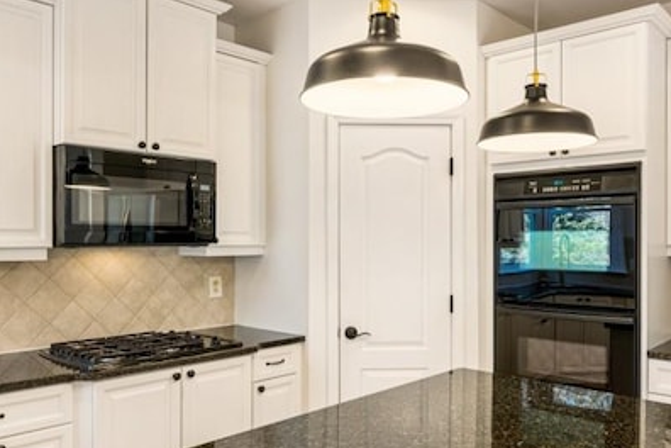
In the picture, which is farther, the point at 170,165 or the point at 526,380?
the point at 170,165

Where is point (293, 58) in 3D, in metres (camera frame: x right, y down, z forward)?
(-0.22, -0.89, 3.35)

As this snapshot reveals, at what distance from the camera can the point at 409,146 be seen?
3.20m

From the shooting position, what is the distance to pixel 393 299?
10.5 ft

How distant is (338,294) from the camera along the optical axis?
10.6 ft

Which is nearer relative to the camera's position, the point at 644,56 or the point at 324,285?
the point at 644,56

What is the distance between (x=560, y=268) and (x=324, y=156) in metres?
1.29

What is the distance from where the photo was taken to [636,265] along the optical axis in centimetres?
273

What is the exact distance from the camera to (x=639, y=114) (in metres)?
2.74

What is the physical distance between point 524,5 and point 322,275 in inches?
71.6

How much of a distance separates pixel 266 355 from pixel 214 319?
597mm

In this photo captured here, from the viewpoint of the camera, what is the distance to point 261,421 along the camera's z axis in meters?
3.03

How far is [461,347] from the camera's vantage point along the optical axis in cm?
317

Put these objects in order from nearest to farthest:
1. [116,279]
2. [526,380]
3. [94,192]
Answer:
[526,380] → [94,192] → [116,279]

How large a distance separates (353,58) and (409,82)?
0.73ft

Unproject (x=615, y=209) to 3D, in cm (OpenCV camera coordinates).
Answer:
(127, -7, 279)

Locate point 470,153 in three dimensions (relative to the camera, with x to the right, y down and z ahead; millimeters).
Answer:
(689, -359, 3170)

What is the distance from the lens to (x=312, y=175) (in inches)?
127

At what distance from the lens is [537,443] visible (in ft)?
4.89

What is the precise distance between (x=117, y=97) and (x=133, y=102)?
2.8 inches

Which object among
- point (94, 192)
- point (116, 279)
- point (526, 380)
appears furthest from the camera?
point (116, 279)

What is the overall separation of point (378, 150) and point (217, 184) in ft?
2.79
